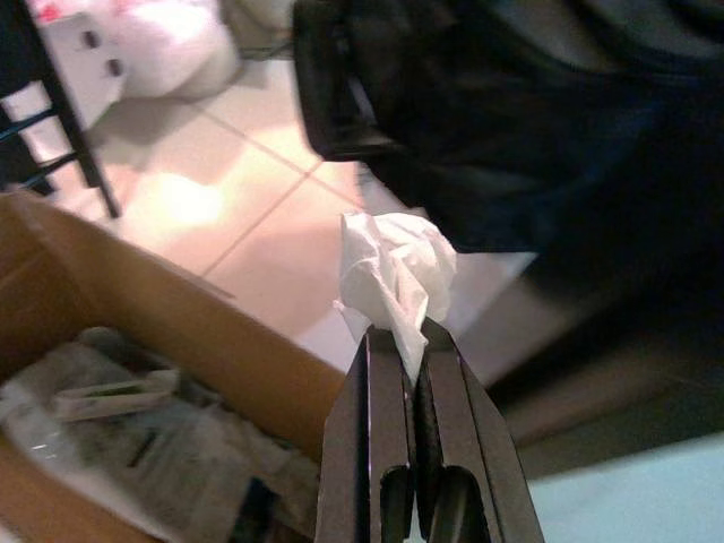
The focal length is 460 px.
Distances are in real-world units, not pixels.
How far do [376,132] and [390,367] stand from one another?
42.7 cm

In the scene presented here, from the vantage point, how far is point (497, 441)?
0.07m

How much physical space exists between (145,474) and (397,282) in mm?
584

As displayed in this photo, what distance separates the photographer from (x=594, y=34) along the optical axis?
0.29m

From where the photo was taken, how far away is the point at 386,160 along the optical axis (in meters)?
0.48

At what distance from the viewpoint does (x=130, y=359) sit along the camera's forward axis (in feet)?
2.11

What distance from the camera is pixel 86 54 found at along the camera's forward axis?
0.85m

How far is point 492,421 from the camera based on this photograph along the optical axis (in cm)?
7.3

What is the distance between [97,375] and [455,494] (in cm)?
65.5

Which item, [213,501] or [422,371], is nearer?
[422,371]

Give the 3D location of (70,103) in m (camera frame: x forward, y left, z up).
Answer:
(0.705, 0.446, 0.250)

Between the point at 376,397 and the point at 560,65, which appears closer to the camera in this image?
the point at 376,397

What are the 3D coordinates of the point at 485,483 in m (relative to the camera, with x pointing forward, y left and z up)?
(0.064, -0.017, -0.030)

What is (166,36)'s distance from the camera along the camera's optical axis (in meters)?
0.91

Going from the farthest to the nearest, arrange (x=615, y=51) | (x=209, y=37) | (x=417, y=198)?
(x=209, y=37), (x=417, y=198), (x=615, y=51)

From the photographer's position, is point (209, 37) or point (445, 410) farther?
point (209, 37)

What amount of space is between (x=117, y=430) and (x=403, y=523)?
1.981 ft

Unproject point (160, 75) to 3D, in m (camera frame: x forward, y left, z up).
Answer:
(0.932, 0.411, 0.388)

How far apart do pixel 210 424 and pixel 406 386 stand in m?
0.63

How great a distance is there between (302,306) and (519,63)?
631mm

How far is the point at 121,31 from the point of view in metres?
0.88

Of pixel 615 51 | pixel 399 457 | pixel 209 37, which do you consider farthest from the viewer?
pixel 209 37

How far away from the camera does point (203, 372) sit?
1.952 feet
